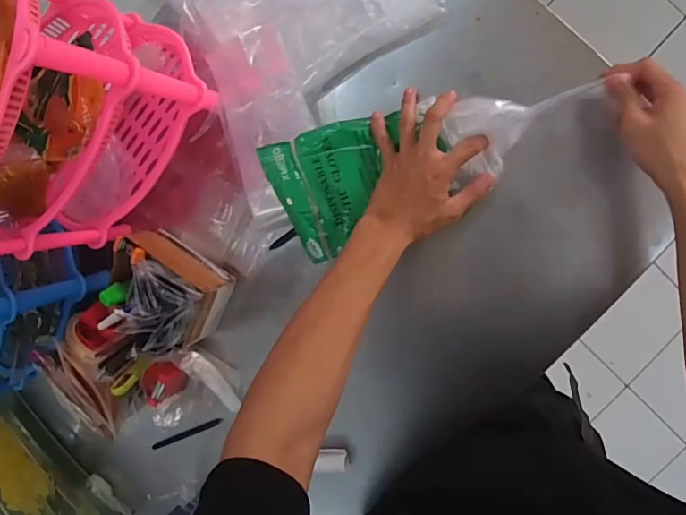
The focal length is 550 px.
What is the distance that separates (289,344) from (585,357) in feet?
4.17

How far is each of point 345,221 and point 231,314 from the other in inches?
8.56

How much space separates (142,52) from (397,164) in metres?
0.36

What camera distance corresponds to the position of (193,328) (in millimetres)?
636

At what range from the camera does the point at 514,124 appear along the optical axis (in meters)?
0.55

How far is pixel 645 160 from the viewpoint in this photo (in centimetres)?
43.6

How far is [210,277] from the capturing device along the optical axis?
65.6 cm

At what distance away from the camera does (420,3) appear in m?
0.59

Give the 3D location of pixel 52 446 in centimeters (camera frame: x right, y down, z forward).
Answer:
(-52.5, 31.8, 82.9)

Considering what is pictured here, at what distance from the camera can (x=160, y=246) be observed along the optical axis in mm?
656

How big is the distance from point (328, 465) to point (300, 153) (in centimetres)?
38.1

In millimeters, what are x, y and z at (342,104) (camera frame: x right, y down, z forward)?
(-4, -179, 633)

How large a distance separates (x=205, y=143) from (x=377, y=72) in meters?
0.25

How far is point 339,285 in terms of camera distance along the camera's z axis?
0.48 m

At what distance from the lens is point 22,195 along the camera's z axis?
55.0cm

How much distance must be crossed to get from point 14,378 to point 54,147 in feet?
1.32

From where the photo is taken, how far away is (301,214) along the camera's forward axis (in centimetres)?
62.0

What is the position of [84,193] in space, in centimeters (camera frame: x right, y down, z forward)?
(-35.2, -8.7, 68.0)
